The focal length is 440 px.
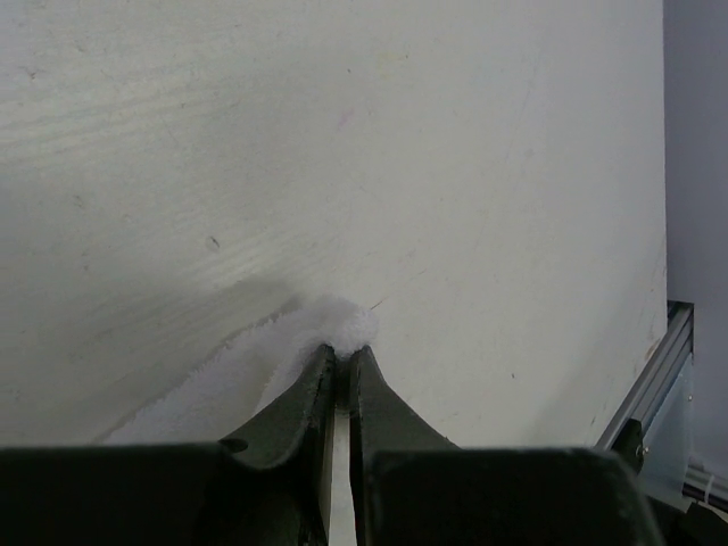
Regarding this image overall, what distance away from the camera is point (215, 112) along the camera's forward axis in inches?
5.81

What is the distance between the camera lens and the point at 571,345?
35.6 cm

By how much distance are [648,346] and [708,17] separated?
0.332 metres

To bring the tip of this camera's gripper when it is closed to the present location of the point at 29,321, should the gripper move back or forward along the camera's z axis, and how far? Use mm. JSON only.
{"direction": "back", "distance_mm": 27}

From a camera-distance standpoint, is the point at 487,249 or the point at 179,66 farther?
the point at 487,249

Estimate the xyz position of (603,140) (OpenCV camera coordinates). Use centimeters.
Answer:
(18.2, -10.7, 34.5)

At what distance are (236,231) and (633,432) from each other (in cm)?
47.9

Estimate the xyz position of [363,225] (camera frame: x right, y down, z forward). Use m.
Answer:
(-0.004, -0.023, 0.196)

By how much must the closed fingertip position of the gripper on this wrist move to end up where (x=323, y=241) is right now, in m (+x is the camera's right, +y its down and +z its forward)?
(-0.012, -0.039, 0.035)

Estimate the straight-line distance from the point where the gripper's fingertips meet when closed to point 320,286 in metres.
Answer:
0.044

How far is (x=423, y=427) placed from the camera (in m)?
0.082

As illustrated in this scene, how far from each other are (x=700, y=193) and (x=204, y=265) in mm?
552

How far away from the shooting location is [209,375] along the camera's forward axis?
158mm

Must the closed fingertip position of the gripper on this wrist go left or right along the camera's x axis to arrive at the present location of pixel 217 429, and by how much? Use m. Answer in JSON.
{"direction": "left", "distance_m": 0.049}

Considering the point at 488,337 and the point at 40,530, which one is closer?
the point at 40,530

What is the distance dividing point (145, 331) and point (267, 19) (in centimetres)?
11.5

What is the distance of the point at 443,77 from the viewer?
0.217m

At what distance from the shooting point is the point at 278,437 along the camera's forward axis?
76 mm

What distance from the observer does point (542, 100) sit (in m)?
0.279

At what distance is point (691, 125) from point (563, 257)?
28.1 centimetres

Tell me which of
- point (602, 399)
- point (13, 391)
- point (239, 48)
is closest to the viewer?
point (13, 391)

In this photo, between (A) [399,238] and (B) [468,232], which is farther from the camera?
(B) [468,232]

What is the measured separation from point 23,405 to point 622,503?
149 millimetres

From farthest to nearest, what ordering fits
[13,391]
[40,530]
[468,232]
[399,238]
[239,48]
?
[468,232], [399,238], [239,48], [13,391], [40,530]

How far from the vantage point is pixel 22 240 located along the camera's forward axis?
0.118m

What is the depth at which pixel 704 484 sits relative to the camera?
65.3 centimetres

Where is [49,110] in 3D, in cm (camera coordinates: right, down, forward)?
(-8.7, -4.5, 11.8)
